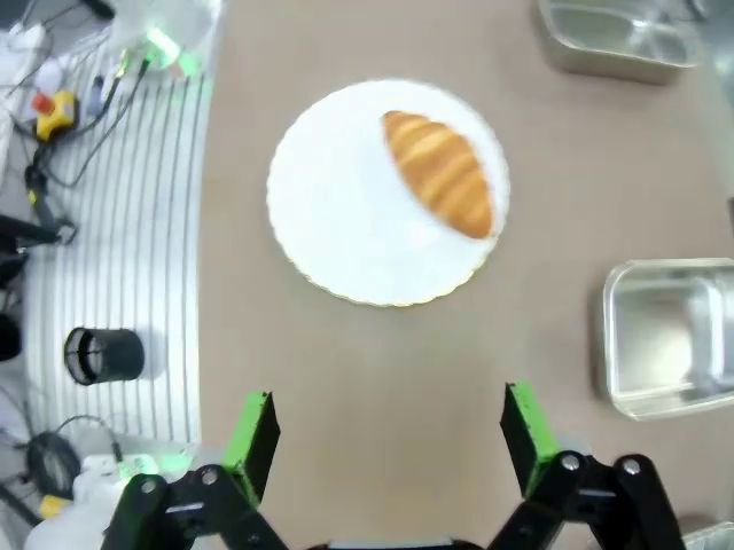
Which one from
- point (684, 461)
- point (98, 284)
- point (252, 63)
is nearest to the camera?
point (684, 461)

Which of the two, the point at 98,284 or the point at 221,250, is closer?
the point at 221,250

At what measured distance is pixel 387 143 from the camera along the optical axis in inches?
14.42

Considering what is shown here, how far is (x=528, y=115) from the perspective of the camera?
1.231 ft

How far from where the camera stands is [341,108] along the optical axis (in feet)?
1.27

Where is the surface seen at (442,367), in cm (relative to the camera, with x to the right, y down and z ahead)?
(6.6, 7.4, 35.7)

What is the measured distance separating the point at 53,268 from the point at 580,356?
813 millimetres

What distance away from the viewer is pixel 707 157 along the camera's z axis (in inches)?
13.51

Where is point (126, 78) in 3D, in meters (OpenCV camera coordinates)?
(-0.441, -0.376, 0.601)

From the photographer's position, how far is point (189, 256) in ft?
1.85

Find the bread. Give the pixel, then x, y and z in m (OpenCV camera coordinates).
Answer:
[438,172], at (0.059, -0.093, 0.335)

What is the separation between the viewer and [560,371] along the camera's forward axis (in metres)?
0.34

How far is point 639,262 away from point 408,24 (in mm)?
348

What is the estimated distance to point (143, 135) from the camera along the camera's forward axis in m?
0.60

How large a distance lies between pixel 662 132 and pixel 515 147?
0.19 meters

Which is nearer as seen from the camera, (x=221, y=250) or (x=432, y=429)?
(x=432, y=429)

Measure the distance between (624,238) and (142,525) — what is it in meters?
0.42

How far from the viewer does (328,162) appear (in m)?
0.39

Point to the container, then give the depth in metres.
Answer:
[671,337], 0.327 metres
